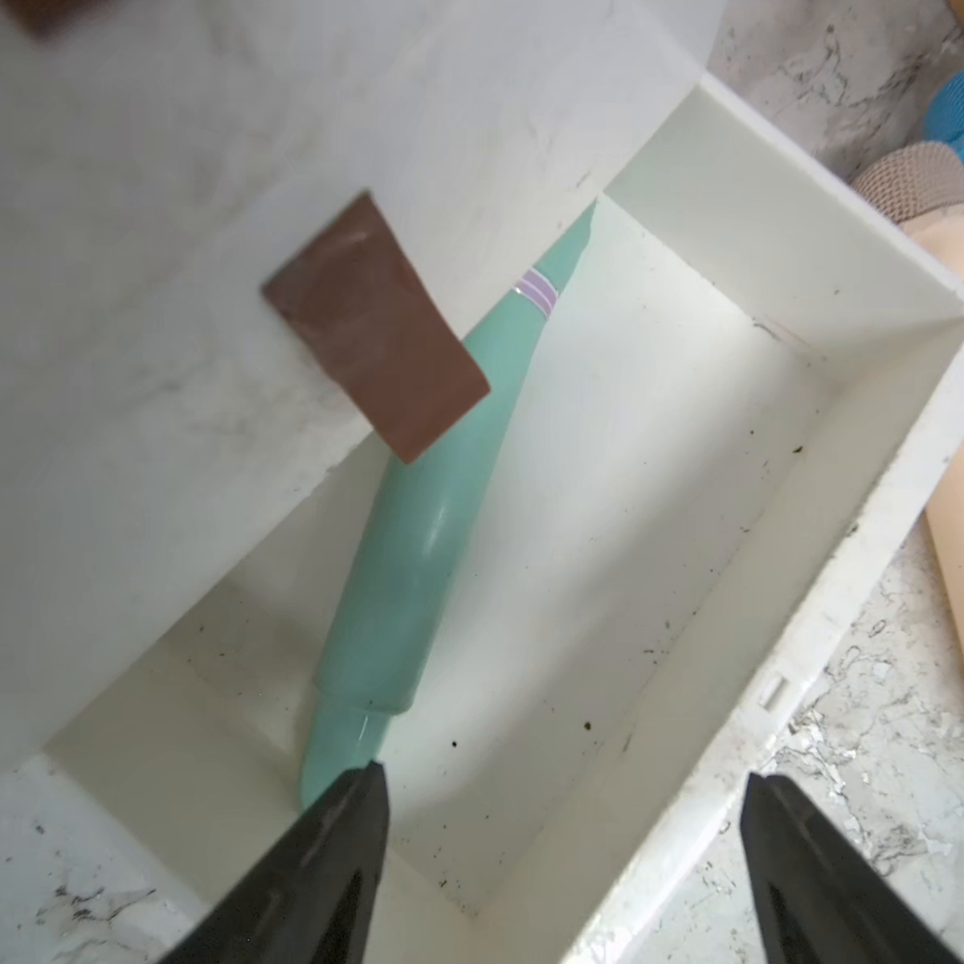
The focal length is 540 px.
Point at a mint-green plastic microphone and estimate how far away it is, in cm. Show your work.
Location: (409, 533)
Edge pixels: (380, 484), (475, 520)
Apparent size = √((475 − 380)² + (520 − 484)²) = 102 px
Actual size ≈ 3.1 cm
Distance from the camera = focal length × actual size / apparent size = 540 × 3.1 / 102 = 16.4 cm
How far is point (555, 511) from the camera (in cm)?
20.9
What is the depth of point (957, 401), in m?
0.140
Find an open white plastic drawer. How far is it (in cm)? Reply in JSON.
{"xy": [892, 533], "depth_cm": 13.5}
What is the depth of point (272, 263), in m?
0.076
